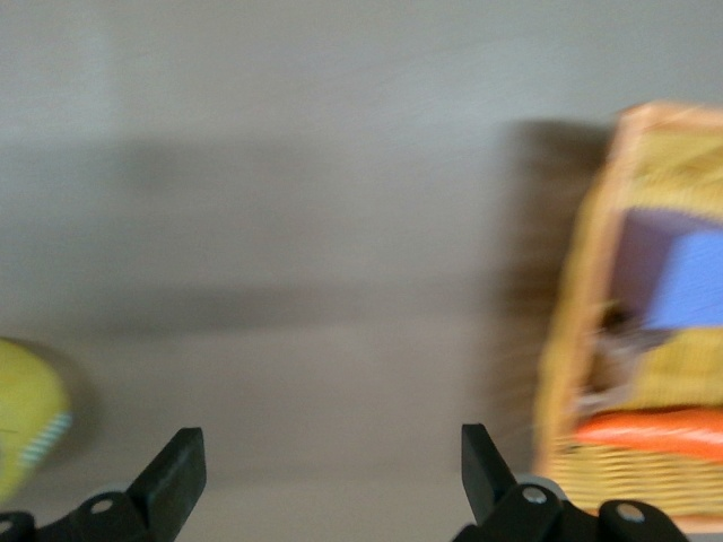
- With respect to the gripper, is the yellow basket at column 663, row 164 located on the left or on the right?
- right
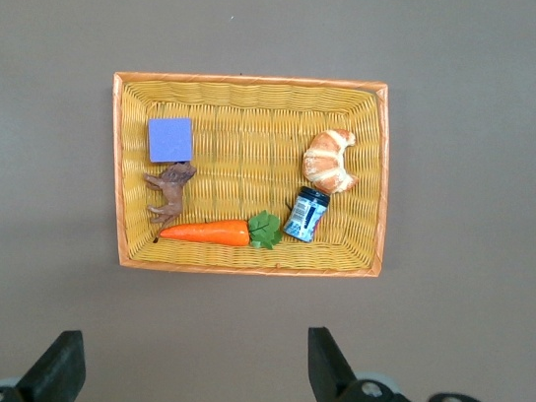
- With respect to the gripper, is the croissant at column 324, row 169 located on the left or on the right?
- right
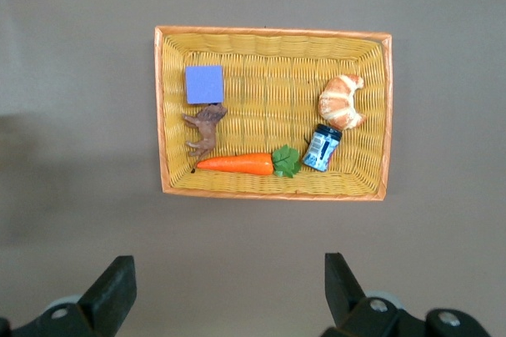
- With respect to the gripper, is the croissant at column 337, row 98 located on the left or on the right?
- right
